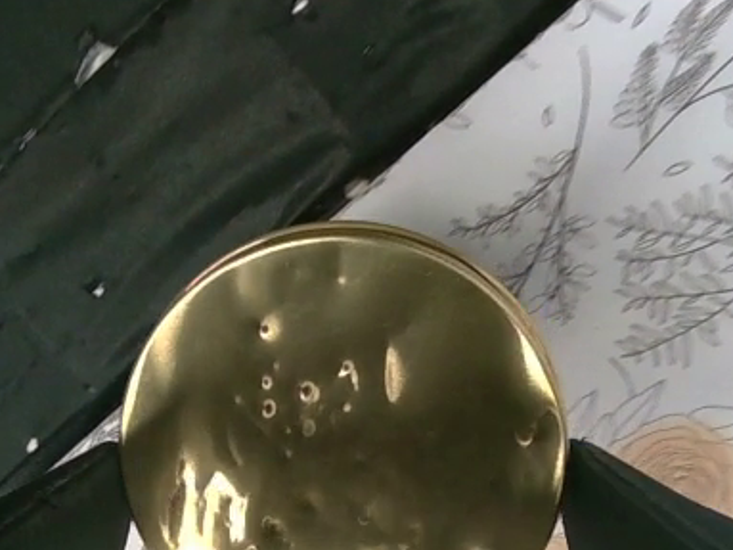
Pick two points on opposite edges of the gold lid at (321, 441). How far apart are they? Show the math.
Physical span ≈ 7.5 cm
Endpoints: (123, 441), (565, 441)
Span in pixels = 565 − 123 = 442 px
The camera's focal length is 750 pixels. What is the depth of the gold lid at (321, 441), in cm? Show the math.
Distance from the camera = focal length × physical span ÷ span in pixels = 750 × 7.5 ÷ 442 = 12.7 cm
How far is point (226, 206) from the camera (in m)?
0.196
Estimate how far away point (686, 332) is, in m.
0.190
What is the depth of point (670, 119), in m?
0.179
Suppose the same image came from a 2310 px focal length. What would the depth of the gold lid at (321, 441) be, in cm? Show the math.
Distance from the camera = focal length × physical span ÷ span in pixels = 2310 × 7.5 ÷ 442 = 39.2 cm
